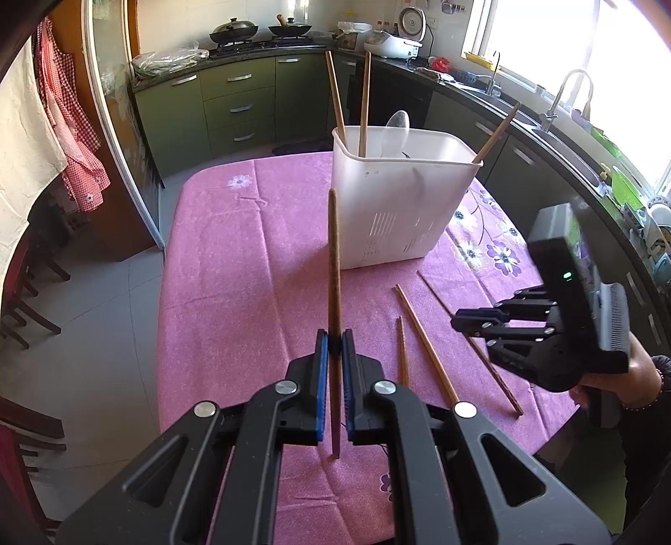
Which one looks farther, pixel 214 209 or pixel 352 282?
pixel 214 209

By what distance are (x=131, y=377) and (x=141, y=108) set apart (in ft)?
4.672

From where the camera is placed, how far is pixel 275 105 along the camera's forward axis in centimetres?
142.0

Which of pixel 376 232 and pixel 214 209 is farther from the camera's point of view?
pixel 214 209

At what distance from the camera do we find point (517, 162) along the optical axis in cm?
68.2

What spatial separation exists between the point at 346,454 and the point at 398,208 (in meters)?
0.240

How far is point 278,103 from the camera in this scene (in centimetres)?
141.9

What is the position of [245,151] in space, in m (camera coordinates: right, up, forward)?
(-0.621, 0.880, 1.622)

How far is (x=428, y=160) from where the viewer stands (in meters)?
0.193

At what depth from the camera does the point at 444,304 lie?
11.74 inches

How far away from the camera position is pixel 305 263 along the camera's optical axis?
0.316m

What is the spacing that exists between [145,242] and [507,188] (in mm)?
1710

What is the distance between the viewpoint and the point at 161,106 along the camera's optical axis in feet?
3.303

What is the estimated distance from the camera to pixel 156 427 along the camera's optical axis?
71.4 centimetres

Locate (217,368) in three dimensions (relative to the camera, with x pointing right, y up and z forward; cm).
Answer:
(-11.8, -9.6, 23.4)

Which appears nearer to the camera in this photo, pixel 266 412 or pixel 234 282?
pixel 266 412

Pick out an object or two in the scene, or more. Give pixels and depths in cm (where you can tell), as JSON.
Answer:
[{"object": "chopstick", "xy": [334, 268]}, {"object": "bin", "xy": [394, 201], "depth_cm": 22.8}]

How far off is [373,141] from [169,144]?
5.360 feet
